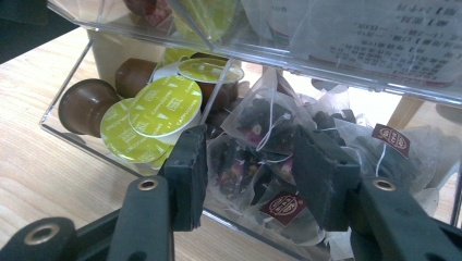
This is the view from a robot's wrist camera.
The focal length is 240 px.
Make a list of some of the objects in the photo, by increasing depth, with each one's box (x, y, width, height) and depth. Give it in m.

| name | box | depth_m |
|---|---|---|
| clear plastic organizer | [49, 0, 413, 105] | 0.081 |
| clear plastic organizer | [41, 30, 421, 230] | 0.157 |
| brown coffee capsule | [59, 78, 62, 59] | 0.189 |
| brown coffee capsule | [114, 58, 43, 40] | 0.209 |

